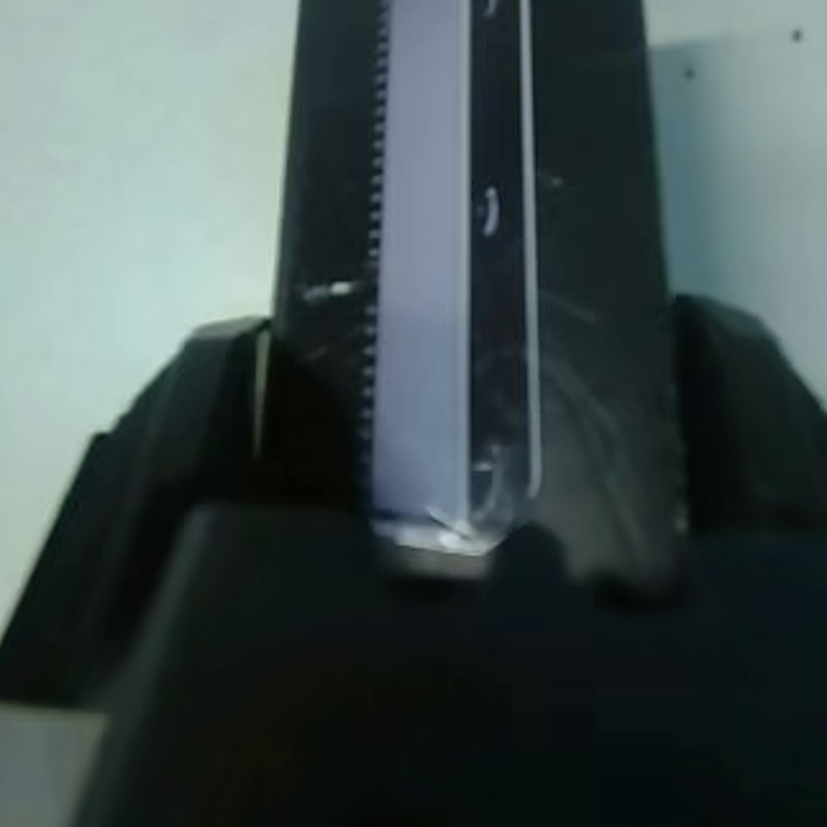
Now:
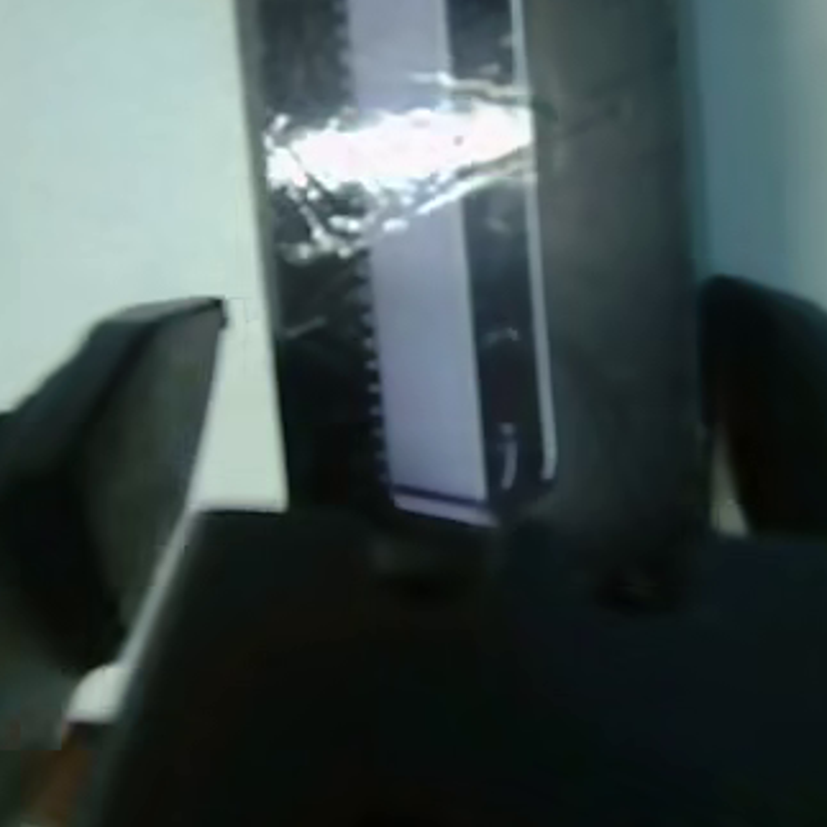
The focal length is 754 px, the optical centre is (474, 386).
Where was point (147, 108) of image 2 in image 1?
[213, 314]
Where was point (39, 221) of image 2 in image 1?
[98, 404]
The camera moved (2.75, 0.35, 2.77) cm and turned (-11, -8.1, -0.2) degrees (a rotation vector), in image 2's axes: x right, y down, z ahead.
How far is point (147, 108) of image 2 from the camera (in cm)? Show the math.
Same point in image 1: (213, 314)
Lens distortion: small
Corrected for the turn = (213, 314) rotated by (11, 8.1, 0.2) degrees = (321, 168)
Disparity in x = 321 − 147 = 174 px
Pixels from centre = 321 − 474 = -153 px
Depth = (focal length × move right − pixels from centre × move ahead) / disparity = (754 × 2.75 − (-153) × 2.77) / 174 = (2073.5 − (-423.81)) / 174 = 2497.31 / 174 = 14.4 cm
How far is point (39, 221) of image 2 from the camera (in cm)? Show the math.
Same point in image 1: (98, 404)
Lens distortion: small
Corrected for the turn = (98, 404) rotated by (11, 8.1, 0.2) degrees = (219, 260)
Disparity in x = 219 − 39 = 180 px
Pixels from centre = 219 − 474 = -255 px
Depth = (focal length × move right − pixels from centre × move ahead) / disparity = (754 × 2.75 − (-255) × 2.77) / 180 = (2073.5 − (-706.35)) / 180 = 2779.85 / 180 = 15.4 cm
